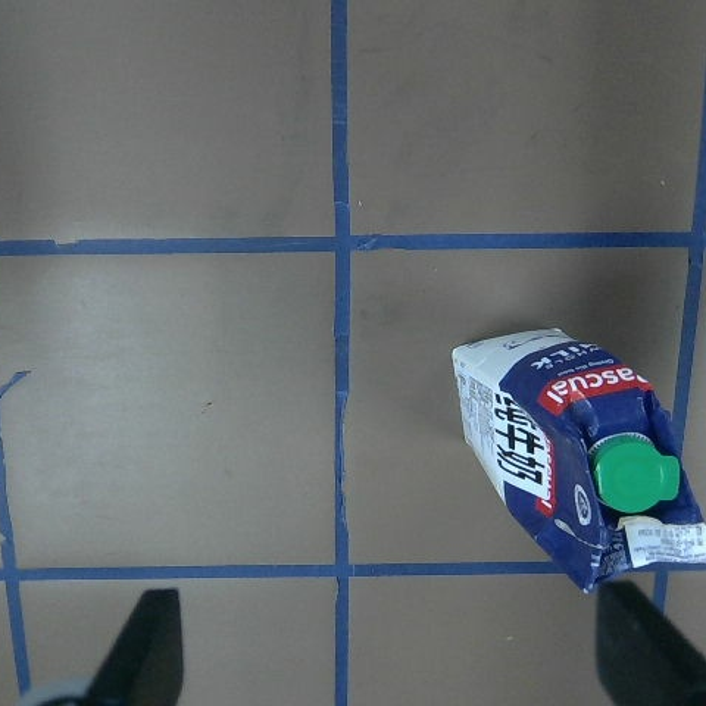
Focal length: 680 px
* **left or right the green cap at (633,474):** right
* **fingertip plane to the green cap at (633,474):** 5.0 in
